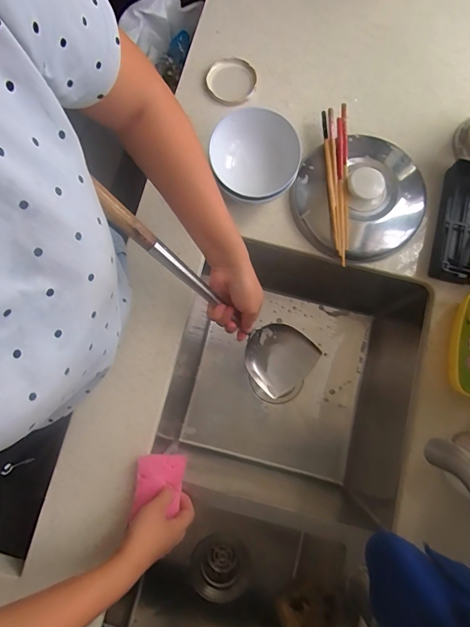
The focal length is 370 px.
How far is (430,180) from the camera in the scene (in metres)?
0.612

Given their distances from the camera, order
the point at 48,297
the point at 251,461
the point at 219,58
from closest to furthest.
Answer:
the point at 48,297, the point at 219,58, the point at 251,461

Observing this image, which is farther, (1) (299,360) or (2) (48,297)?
(1) (299,360)

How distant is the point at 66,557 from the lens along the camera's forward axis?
49.7 centimetres

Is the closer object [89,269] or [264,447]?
[89,269]

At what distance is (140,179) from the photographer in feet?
2.061

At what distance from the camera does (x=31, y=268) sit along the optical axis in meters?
0.238

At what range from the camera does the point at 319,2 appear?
0.656 m

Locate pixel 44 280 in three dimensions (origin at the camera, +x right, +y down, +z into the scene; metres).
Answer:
(-0.125, -0.021, 0.245)

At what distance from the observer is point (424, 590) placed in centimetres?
27.6

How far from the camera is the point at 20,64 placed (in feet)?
0.697

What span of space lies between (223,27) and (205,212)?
0.444 meters

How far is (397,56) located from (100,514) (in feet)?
2.840

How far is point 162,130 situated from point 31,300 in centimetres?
22.3

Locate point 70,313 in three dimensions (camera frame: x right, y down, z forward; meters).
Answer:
(-0.116, 0.000, 0.263)

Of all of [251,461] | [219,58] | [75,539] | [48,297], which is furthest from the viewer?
[251,461]

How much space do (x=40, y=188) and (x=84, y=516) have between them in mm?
461

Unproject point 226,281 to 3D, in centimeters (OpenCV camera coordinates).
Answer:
(-1.0, -4.0, 46.5)

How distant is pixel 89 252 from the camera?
263mm

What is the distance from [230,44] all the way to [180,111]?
0.369 m

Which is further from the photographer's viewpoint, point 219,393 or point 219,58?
point 219,393

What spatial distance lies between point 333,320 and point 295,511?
0.382m

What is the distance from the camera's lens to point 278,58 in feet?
2.088
